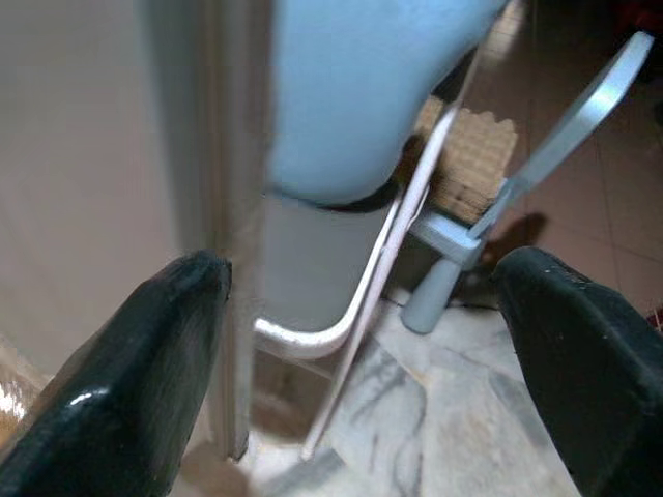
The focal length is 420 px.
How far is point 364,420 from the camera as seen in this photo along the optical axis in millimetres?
816

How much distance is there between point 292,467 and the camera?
0.741 m

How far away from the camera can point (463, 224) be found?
803 mm

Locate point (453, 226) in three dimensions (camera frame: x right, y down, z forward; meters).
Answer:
(0.227, -0.031, 0.803)

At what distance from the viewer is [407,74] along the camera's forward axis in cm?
46.1

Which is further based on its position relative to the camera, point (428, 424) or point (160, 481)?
point (428, 424)

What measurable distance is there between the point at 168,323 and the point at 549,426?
0.076 meters

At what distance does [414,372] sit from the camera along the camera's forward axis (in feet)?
2.972

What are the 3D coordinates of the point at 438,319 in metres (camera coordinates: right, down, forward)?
(0.235, 0.173, 0.945)

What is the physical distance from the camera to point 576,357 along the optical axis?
0.073m

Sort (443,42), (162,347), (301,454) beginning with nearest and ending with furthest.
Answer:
(162,347), (443,42), (301,454)

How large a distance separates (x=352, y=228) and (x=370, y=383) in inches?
17.41

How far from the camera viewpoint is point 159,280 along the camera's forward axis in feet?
0.256

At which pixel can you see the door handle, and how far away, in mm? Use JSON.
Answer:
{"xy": [450, 240], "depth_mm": 791}

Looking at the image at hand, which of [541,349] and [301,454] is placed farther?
[301,454]

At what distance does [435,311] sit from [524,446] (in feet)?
1.069

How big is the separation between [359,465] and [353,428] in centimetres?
6.5

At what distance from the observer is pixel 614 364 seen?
0.063 metres
